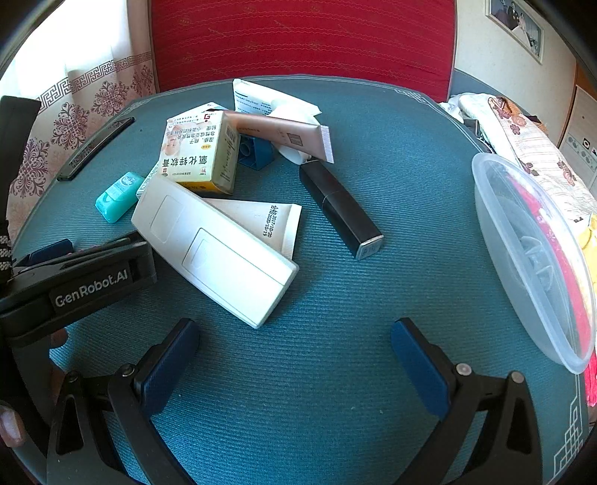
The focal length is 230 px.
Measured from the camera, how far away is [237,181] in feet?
0.479

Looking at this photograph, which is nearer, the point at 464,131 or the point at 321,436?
the point at 321,436

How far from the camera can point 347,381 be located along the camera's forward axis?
0.256 ft

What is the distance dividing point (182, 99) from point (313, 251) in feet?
1.250

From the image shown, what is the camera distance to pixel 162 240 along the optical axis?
0.318 feet

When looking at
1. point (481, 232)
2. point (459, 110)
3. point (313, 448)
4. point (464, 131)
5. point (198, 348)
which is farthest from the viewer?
point (459, 110)

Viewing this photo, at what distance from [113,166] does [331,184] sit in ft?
0.755

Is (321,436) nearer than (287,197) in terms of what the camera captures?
Yes

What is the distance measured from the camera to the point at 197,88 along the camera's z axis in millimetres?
334

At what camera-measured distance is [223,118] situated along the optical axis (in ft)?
0.298

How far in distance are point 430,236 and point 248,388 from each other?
123 millimetres

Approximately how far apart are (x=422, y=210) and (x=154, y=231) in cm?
15.5

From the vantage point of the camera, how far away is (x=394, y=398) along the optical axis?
72 mm

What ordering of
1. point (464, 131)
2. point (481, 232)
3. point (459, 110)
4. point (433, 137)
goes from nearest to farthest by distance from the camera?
point (481, 232) → point (433, 137) → point (464, 131) → point (459, 110)

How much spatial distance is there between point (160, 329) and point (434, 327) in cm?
12.6

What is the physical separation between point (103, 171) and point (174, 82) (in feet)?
3.373

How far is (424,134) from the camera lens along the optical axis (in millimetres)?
204

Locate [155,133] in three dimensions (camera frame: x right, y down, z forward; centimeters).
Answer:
(-16.9, -15.1, 21.5)

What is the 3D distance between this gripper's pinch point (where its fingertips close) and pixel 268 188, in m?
0.082

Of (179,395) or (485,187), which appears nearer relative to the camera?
(179,395)

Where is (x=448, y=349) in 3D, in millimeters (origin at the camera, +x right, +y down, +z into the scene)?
(70, 42, 81)

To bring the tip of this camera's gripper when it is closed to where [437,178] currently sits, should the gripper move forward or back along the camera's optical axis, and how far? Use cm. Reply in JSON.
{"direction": "forward", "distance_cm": 2.4}

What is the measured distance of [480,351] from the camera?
0.252ft

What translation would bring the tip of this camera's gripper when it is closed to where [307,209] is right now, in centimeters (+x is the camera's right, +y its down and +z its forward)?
(0.7, -6.3, 0.1)

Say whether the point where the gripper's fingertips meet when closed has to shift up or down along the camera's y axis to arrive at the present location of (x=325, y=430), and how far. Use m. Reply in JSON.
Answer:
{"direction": "down", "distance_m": 0.028}

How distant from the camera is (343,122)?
205mm

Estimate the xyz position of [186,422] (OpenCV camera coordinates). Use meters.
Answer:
(-0.044, 0.068, 0.068)
